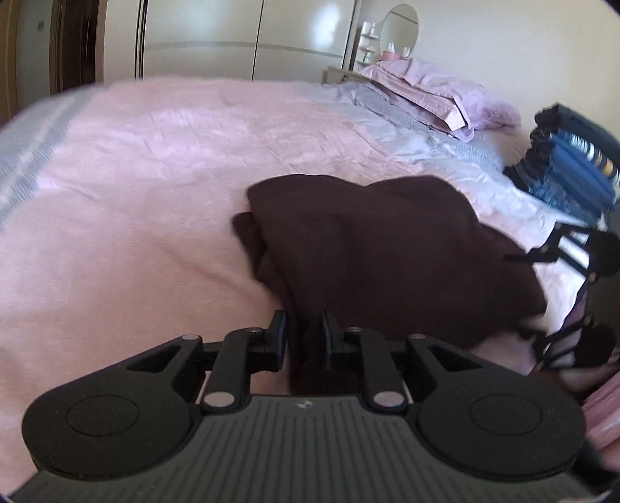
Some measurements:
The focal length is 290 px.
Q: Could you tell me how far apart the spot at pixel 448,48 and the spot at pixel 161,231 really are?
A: Roughly 1.979 meters in a straight line.
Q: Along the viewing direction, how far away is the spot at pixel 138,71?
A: Around 1.663 meters.
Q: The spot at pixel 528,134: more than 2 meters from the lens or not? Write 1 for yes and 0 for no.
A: 0
